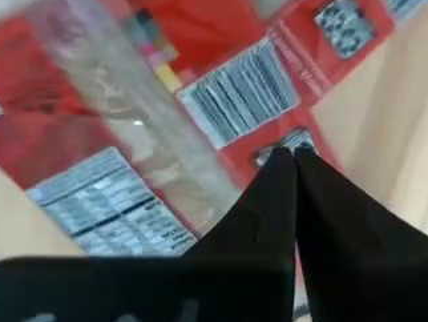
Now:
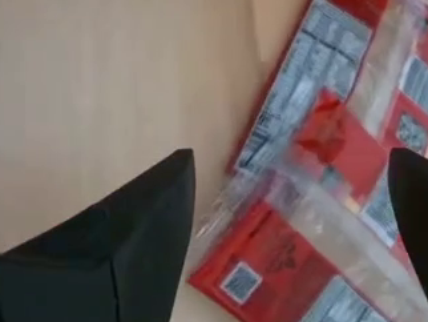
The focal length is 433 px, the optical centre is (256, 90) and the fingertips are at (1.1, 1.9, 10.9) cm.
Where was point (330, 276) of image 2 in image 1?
[103, 144]
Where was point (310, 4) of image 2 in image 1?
out of view
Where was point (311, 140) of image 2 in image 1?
out of view
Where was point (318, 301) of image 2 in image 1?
[81, 164]
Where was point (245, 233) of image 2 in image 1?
out of view
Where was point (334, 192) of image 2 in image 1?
[143, 49]
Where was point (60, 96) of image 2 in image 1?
out of view
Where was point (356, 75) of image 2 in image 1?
out of view
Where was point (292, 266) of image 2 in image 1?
[49, 113]
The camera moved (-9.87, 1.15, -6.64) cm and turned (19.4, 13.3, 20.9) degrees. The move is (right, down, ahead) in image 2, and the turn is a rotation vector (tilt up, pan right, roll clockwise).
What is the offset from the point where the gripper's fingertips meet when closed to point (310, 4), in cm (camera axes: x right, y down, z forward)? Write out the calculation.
In image 1: out of view, so can't triangulate
Depth ≈ 23.5 cm
Right of the camera = (x − centre x) × depth / focal length = (310 − 256) × 23.5 / 433 = 2.9 cm
Down from the camera = (y − centre y) × depth / focal length = (4 − 90) × 23.5 / 433 = -4.7 cm
From the fingertips = (right, down, depth) − fingertips = (2.9, -4.7, 23.5) − (1.1, 1.9, 10.9) = (1.8, -6.6, 12.6) cm
Between the fingers? no
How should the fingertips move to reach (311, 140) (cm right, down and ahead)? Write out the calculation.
In image 1: out of view, so can't triangulate
Depth ≈ 21.2 cm
Right of the camera = (x − centre x) × depth / focal length = (311 − 256) × 21.2 / 433 = 2.7 cm
Down from the camera = (y − centre y) × depth / focal length = (140 − 90) × 21.2 / 433 = 2.4 cm
From the fingertips = (right, down, depth) − fingertips = (2.7, 2.4, 21.2) − (1.1, 1.9, 10.9) = (1.6, 0.5, 10.3) cm
Between the fingers? no
